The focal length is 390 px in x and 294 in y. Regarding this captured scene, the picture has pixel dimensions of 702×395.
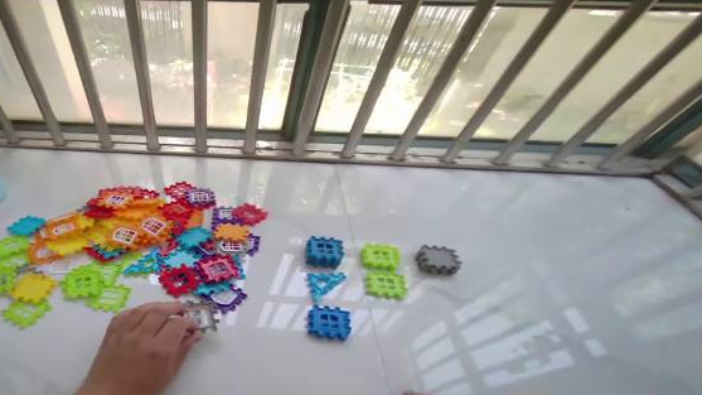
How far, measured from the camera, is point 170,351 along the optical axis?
352mm

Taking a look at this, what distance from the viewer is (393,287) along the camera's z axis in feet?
1.948

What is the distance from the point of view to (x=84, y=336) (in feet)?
1.279

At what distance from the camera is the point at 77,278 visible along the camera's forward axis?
44.4 cm

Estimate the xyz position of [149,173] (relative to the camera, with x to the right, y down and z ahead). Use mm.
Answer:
(-429, -77, 782)

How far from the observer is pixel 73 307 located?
0.413m

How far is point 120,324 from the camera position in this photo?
14.15 inches

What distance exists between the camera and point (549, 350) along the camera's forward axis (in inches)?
49.75

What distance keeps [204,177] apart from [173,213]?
0.257 meters

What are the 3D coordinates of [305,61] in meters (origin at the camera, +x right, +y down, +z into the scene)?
(-0.085, -0.312, 0.738)

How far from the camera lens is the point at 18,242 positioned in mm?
471

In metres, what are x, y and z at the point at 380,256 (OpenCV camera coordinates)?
(0.040, 0.120, 0.634)

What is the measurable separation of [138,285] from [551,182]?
2.804 feet

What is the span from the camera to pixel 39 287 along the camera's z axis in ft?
1.365
